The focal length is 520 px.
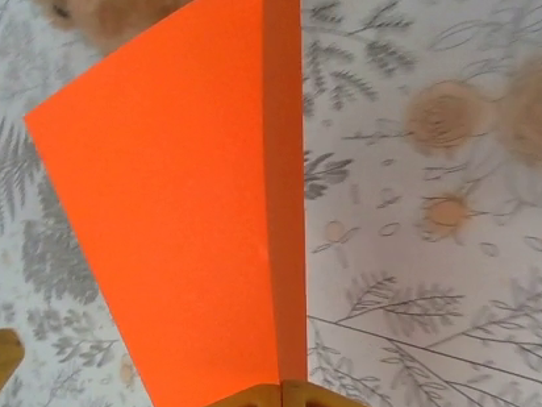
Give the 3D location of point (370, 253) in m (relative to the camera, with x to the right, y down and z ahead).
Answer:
(0.041, 0.021, 0.213)

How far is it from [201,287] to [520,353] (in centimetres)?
12.2

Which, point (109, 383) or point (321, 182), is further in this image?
point (109, 383)

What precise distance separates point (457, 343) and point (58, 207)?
28.8 cm

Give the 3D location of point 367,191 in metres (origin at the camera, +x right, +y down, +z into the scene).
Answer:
(0.041, -0.005, 0.217)

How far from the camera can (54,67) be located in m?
0.391

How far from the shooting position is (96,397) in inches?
12.56

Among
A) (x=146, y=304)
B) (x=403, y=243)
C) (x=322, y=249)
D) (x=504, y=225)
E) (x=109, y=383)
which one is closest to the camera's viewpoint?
(x=146, y=304)

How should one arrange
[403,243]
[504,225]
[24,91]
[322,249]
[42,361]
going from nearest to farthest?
[504,225] < [403,243] < [322,249] < [42,361] < [24,91]

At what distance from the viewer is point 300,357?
0.114 meters

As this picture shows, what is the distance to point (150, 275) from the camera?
120 mm

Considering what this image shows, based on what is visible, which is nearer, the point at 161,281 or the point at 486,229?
the point at 161,281

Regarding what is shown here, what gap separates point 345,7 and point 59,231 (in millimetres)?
247

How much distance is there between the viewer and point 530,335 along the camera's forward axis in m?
0.172

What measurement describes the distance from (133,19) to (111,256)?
0.139 meters

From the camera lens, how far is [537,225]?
0.175 meters

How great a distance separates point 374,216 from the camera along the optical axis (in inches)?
8.42

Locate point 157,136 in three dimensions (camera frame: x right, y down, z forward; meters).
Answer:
(-0.024, -0.014, 0.111)

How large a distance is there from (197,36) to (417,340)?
146 millimetres

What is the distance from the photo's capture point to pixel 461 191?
0.633 feet

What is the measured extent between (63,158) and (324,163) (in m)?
0.130

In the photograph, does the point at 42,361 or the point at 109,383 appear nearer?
the point at 109,383

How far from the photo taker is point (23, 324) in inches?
15.12
